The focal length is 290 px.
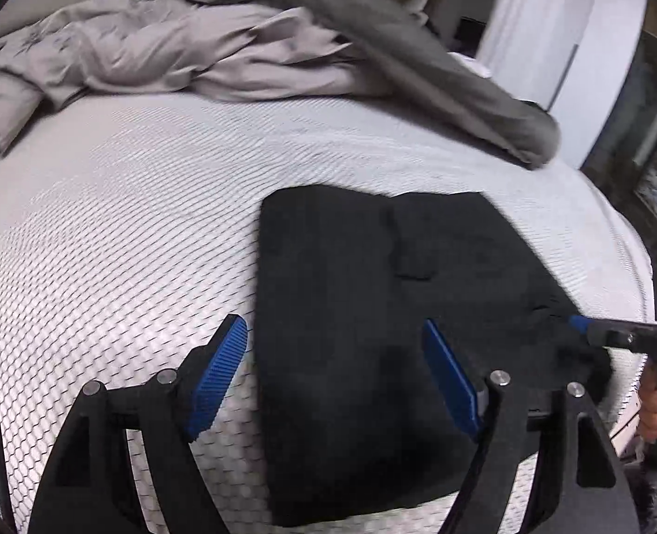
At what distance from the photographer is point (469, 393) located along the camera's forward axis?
0.074m

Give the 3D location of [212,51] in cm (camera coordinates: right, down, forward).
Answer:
(-23.6, -42.0, 41.5)

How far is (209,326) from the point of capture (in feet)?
0.674

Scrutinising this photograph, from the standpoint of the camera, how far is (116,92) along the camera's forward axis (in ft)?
1.344

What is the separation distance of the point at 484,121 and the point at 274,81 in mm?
487

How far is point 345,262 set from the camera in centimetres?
22.1

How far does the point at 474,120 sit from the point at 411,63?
7.79 inches

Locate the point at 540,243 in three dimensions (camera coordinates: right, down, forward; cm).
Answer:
(36.2, -3.4, 39.4)

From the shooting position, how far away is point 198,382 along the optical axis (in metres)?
0.077

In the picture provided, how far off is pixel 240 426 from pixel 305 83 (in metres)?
0.605

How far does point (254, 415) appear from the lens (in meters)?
0.166

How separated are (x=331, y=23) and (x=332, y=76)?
0.423 feet

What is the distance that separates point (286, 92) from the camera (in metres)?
0.511

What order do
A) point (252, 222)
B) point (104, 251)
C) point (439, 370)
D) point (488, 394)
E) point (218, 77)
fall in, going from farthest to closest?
1. point (218, 77)
2. point (252, 222)
3. point (104, 251)
4. point (439, 370)
5. point (488, 394)

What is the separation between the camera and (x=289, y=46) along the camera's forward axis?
1.499 ft

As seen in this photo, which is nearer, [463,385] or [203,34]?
[463,385]

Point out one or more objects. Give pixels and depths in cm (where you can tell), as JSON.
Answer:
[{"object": "rumpled grey duvet", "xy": [248, 44], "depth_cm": 44.3}, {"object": "pants", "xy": [369, 323]}, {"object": "mattress", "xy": [109, 229]}]

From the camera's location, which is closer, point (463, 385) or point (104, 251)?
point (463, 385)
